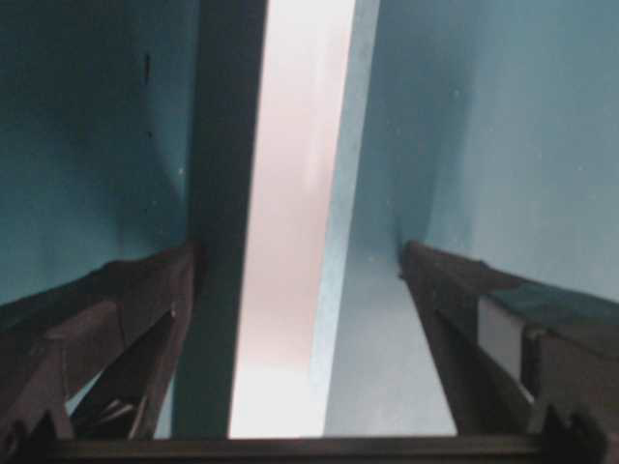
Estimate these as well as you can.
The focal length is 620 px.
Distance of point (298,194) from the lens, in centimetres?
12.0 cm, roughly.
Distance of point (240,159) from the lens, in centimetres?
12.3 cm, roughly.
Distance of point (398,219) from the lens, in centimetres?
16.4 cm, roughly.
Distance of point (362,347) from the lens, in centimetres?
17.6 cm, roughly.
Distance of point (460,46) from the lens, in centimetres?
15.1 cm, roughly.
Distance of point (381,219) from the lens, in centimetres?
16.4 cm, roughly.
